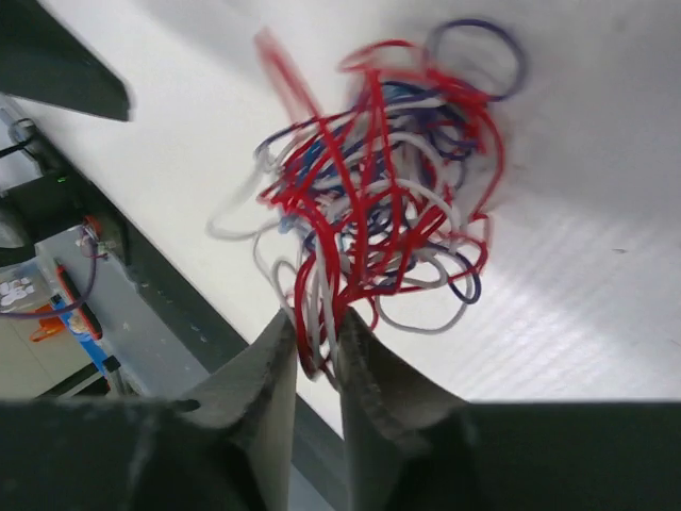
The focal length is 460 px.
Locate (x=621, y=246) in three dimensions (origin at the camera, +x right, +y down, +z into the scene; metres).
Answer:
(0.089, -0.003, 0.148)

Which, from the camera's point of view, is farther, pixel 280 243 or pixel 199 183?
pixel 199 183

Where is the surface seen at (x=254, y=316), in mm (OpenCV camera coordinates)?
(-66, 47, 350)

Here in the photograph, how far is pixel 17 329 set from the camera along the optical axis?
247.2 centimetres

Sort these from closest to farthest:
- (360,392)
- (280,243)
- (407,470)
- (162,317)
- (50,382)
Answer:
1. (407,470)
2. (360,392)
3. (280,243)
4. (162,317)
5. (50,382)

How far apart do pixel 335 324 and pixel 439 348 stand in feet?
0.369

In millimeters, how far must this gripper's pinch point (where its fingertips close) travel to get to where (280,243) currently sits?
134

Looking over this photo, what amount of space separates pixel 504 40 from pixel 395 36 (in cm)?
4.0

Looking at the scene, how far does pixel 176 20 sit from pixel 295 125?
0.312 feet

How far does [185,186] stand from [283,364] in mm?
258

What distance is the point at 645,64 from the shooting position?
12.3 cm

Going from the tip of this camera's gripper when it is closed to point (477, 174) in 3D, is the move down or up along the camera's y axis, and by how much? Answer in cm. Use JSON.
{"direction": "up", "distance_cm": 4.9}

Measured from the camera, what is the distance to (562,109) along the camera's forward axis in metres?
0.141

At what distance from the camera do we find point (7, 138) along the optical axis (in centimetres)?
60.6

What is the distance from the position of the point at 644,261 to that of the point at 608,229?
14mm

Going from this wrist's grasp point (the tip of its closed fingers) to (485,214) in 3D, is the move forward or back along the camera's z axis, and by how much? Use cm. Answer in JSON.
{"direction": "forward", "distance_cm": 2.6}

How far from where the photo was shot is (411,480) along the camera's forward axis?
45mm

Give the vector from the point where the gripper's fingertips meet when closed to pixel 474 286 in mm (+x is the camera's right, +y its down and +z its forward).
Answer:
(63, -6, 46)

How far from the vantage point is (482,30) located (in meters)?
0.144

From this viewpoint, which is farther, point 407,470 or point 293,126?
point 293,126

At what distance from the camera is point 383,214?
153mm

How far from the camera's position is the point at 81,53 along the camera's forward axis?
0.569 feet

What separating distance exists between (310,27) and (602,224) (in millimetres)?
132

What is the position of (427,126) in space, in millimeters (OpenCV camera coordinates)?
(31, -46, 167)

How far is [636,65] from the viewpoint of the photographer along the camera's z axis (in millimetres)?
124

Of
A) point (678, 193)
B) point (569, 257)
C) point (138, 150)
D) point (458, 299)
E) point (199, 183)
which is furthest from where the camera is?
point (138, 150)

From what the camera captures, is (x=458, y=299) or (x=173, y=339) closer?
(x=458, y=299)
